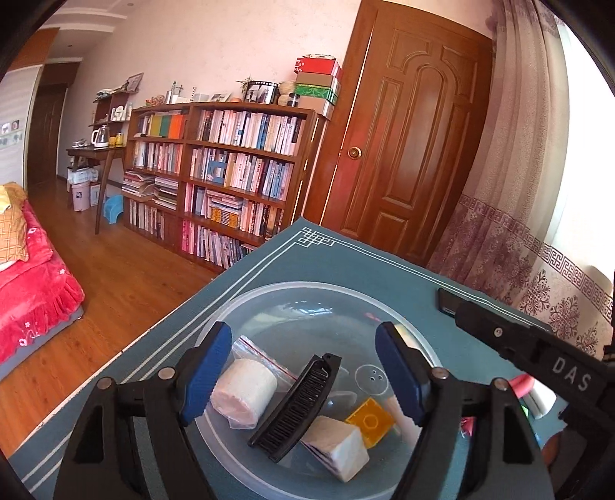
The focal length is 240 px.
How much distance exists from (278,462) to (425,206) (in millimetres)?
1291

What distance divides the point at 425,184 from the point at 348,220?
482mm

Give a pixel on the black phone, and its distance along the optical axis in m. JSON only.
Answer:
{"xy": [446, 302], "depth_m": 0.349}

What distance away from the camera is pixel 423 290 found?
15.13 inches

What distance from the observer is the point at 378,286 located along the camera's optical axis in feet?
1.189

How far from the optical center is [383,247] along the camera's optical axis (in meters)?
1.279

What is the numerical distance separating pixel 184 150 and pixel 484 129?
164.6cm

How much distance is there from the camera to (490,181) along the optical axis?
618 millimetres

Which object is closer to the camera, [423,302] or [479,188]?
[423,302]

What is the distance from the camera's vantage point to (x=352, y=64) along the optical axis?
3.045 feet

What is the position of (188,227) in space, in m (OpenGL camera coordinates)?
(-0.783, 0.242, -1.475)

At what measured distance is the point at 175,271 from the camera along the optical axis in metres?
1.373

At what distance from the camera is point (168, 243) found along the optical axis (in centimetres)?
159.0

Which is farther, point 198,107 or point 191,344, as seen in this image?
point 198,107

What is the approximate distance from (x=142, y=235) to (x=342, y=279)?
1.905 metres

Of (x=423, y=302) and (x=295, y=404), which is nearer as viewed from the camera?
(x=295, y=404)

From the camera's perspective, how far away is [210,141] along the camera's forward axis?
1224mm

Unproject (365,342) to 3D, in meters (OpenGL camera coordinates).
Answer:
(0.068, -0.086, -0.239)
